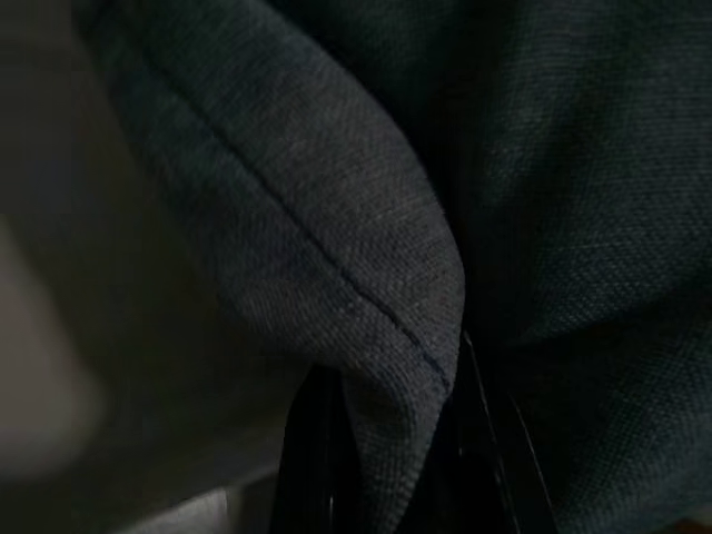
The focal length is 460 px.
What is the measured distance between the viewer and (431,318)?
0.06 m

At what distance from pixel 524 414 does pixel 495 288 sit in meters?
0.02

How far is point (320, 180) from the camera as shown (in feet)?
0.19

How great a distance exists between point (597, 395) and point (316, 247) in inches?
1.94

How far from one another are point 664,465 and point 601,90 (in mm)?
56

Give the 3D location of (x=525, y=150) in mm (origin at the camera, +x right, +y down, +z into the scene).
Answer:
(24, -17, 64)

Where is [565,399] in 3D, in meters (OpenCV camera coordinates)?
(0.033, 0.021, 0.073)

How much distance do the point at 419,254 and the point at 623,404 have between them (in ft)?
0.13

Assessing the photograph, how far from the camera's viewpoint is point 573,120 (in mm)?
61

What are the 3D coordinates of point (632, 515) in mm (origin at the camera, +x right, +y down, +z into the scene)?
(45, 41, 75)

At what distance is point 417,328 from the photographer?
2.47 inches

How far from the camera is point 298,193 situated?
0.06 metres

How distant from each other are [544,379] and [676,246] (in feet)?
0.09

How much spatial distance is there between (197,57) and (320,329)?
0.04 metres

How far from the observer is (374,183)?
0.200ft

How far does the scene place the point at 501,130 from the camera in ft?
0.21

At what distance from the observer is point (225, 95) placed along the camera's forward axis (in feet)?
0.20

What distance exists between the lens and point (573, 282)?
2.70 inches
